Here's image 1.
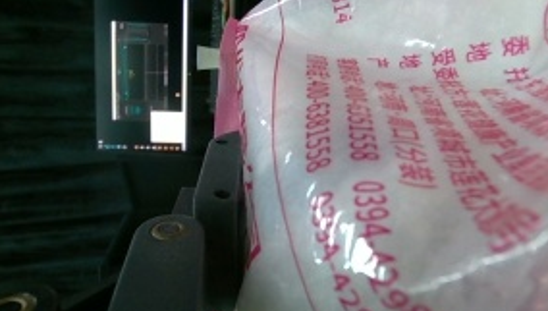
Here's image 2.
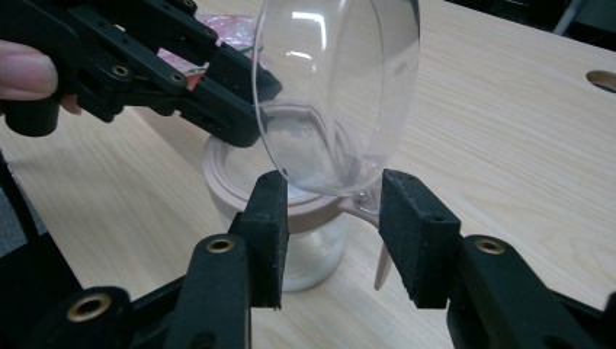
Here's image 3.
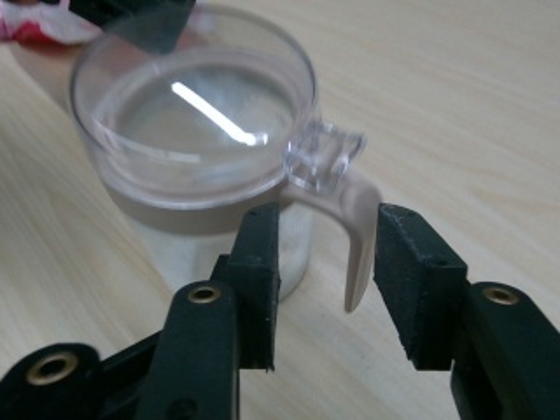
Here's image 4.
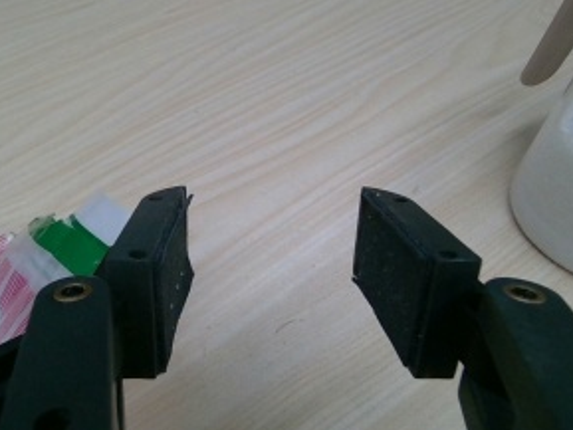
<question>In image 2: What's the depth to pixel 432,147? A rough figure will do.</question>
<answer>~29 centimetres</answer>
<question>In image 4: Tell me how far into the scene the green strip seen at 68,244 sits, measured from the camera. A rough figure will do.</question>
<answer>~12 centimetres</answer>
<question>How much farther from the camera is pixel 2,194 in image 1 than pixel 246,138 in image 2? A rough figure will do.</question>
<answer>217 centimetres</answer>
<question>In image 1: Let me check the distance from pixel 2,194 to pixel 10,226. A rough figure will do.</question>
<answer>~20 centimetres</answer>
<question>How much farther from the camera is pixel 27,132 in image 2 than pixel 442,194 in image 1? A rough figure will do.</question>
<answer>11 centimetres</answer>
